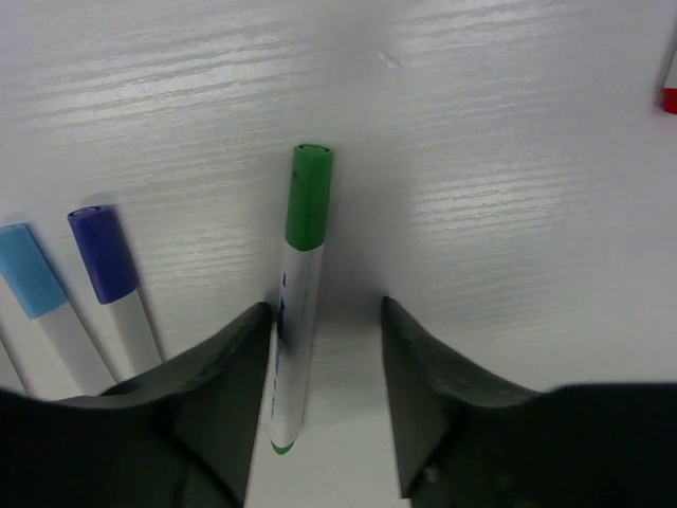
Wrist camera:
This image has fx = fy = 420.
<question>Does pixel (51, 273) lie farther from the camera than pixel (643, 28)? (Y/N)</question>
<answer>Y</answer>
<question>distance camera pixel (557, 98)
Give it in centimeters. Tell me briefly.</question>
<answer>11.7 centimetres from the camera.</answer>
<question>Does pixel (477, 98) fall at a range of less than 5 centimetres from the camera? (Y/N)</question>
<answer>N</answer>
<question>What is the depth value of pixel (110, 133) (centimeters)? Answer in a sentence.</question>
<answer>It's about 12.2 centimetres away.</answer>
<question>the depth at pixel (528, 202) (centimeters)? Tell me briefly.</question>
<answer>Somewhere near 13.0 centimetres.</answer>
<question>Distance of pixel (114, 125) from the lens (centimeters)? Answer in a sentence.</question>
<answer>The camera is 12.1 centimetres from pixel (114, 125).</answer>
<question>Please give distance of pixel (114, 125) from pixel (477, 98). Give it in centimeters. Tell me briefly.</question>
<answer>approx 10.5 centimetres</answer>
